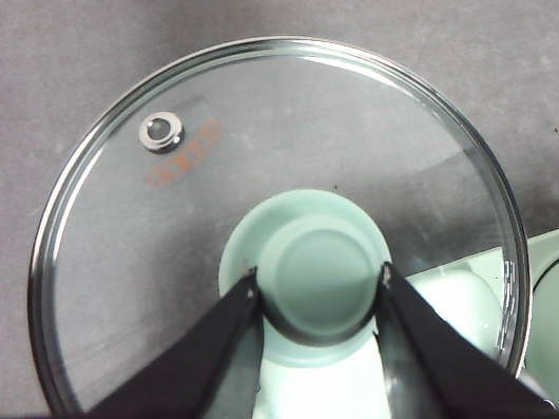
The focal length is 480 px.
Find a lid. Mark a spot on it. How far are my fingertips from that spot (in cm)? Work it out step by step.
Where the fingertips would meet: at (323, 281), depth ≈ 12.3 cm
Lid: at (245, 122), depth ≈ 17.3 cm
Forward = object depth - fingertip depth = 17.3 - 12.3 = 5.0 cm
Right of the fingertips ≈ -2.8 cm
Down from the fingertips ≈ -4.5 cm
Straight-line distance = sqrt(forward^2 + right^2 + down^2) = sqrt(5.0^2 + (-2.8)^2 + (-4.5)^2) = 7.3 cm
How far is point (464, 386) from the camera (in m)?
0.072
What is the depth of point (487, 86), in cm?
45.9
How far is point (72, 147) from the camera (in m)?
0.381
